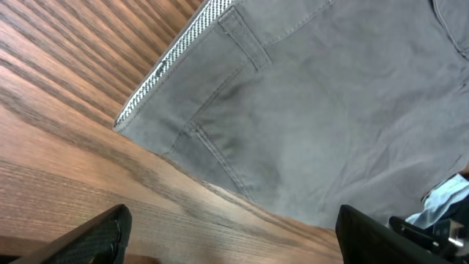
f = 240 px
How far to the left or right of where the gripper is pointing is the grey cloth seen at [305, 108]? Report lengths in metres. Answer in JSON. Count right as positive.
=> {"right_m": 0.061}
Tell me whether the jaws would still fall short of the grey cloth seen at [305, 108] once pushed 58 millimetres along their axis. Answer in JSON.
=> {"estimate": true}
